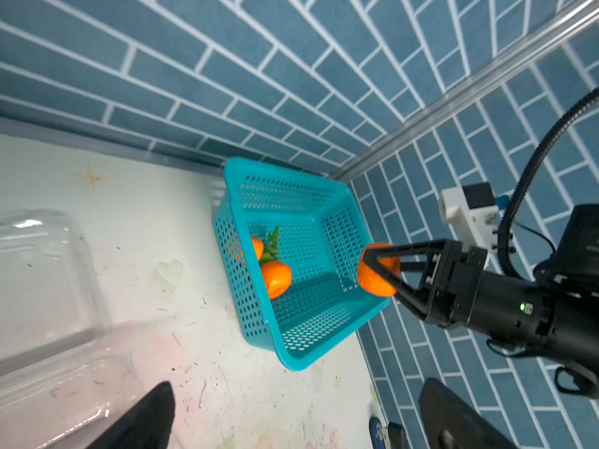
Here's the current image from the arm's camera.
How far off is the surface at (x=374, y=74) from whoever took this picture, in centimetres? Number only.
39.9
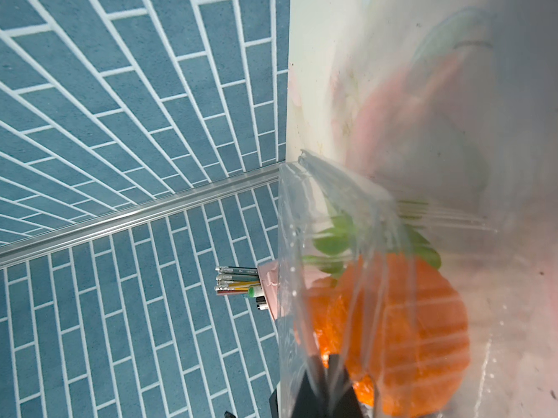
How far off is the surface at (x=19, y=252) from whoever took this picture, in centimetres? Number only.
67.8
